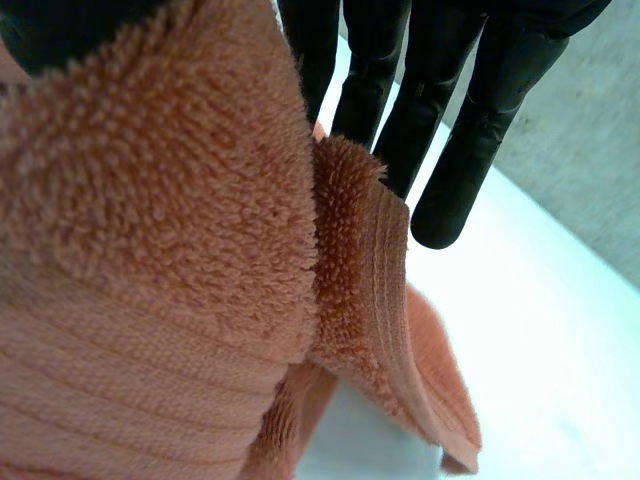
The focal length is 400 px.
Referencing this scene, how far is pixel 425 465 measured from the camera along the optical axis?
0.192 m

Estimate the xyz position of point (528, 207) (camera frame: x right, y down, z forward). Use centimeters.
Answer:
(29.9, -4.1, 55.3)

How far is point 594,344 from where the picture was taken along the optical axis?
0.361 metres

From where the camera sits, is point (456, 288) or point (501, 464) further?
point (456, 288)

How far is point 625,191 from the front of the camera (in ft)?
1.709

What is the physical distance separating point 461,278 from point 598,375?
14.2cm

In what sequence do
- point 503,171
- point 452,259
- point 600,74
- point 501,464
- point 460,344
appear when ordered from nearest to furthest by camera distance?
1. point 501,464
2. point 460,344
3. point 452,259
4. point 600,74
5. point 503,171

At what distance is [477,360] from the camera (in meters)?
0.264

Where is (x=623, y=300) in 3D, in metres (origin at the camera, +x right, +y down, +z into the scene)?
(0.382, 0.079, 0.485)

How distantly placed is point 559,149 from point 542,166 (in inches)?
1.22

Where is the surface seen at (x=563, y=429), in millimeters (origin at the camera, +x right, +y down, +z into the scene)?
(164, 128, 259)

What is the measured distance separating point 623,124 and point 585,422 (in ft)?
1.352

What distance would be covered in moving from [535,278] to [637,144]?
0.883 ft

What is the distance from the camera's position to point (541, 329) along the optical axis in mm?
332

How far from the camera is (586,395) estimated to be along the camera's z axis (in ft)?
0.979

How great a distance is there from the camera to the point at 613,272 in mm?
544

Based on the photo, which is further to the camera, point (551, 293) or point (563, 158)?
point (563, 158)

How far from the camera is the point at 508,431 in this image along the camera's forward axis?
235mm

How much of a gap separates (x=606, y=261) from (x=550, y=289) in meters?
0.237

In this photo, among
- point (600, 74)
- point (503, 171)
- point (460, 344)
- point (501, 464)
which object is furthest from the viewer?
point (503, 171)

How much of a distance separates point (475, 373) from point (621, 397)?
0.168 meters

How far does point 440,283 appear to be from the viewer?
0.304 metres

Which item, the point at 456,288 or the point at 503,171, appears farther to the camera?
the point at 503,171
